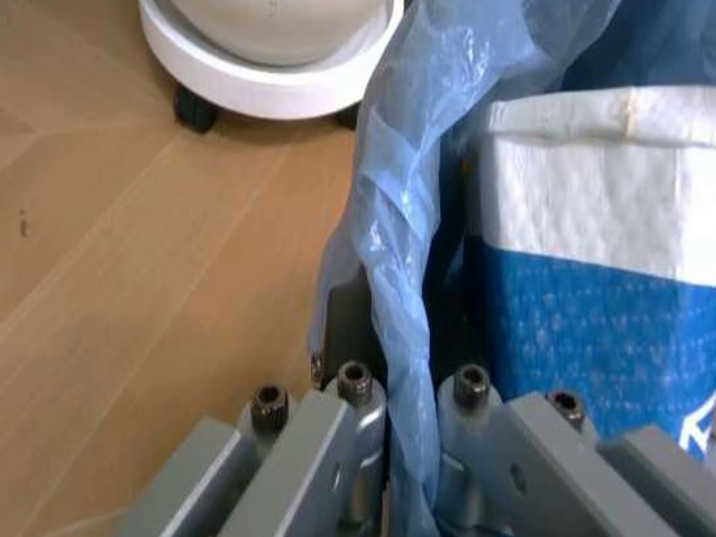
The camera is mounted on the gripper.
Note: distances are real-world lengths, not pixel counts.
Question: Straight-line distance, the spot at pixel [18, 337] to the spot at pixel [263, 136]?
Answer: approximately 365 millimeters

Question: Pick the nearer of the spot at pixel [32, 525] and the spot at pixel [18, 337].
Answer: the spot at pixel [32, 525]

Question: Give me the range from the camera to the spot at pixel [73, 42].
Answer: approximately 680 millimeters

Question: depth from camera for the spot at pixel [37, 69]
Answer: approximately 641 millimeters

